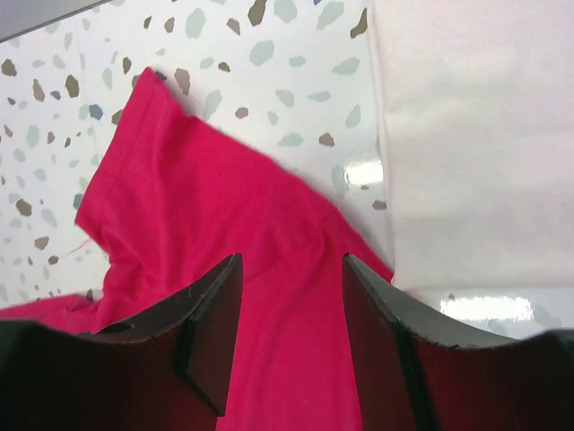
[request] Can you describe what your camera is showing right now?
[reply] A bright pinkish-red cloth lies crumpled beneath my two black gripper fingers on a white speckled surface, with a smooth white cloth-like item to the right.
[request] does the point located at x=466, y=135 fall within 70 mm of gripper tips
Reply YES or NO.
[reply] NO
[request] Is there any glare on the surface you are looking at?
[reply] Yes, bright reflections on the right side.
